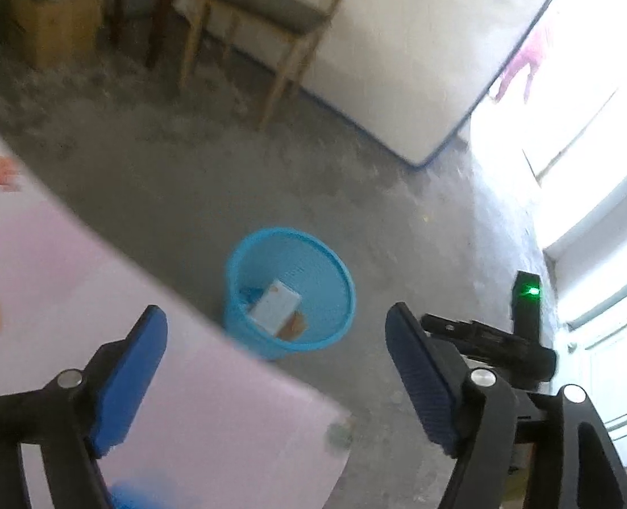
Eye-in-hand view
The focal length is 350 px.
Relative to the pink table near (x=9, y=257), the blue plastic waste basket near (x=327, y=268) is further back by 53.2 cm.
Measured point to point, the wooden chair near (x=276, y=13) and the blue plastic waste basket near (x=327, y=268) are 80.5 cm apart.
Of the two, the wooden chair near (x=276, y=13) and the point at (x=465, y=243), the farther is the point at (x=465, y=243).
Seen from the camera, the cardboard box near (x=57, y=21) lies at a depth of 78.7 cm.
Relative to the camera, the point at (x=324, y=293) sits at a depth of 76.5 cm.
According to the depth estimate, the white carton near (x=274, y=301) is 77.6 cm from the camera.
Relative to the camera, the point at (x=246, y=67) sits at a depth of 139.8 cm.
